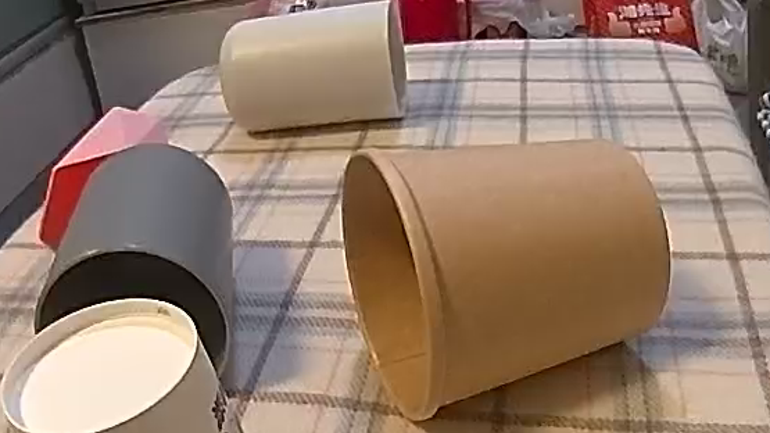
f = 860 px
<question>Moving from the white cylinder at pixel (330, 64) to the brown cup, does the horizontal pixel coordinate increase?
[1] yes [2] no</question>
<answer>1</answer>
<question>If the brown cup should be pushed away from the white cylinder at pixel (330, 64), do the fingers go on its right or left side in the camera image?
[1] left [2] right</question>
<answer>1</answer>
